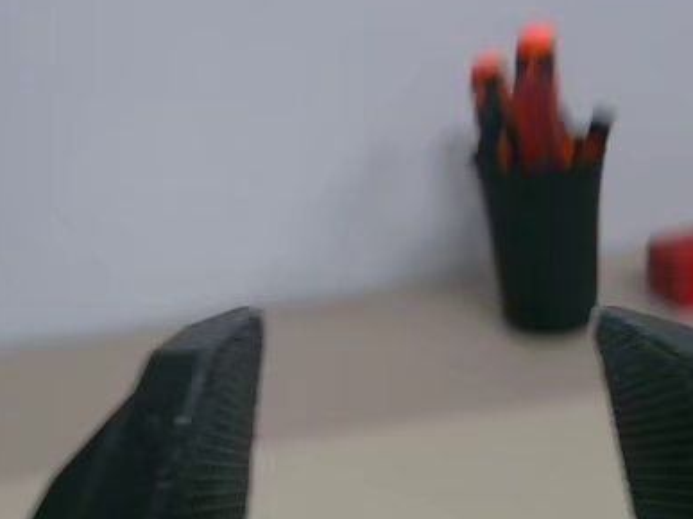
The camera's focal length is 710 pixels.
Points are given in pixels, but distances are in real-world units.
**Question:** How far off is point (550,85) from point (172,355)?
**Answer:** 15.6 inches

**Question:** Find the distance between point (228,324) and point (496,229).
**Answer:** 15.6 inches

**Question:** Looking at this photo, is point (629,323) or point (502,67) farther from where the picture was taken?
**Answer:** Point (502,67)

**Question:** what is distance of point (172,355) to the camera
**Answer:** 3.1 inches

**Question:** Would point (509,67) be farther from the viewpoint than point (550,85)? (yes/no)
**Answer:** Yes

**Question:** Which is the more distant of point (496,229) and point (228,324)?
**Answer:** Point (496,229)

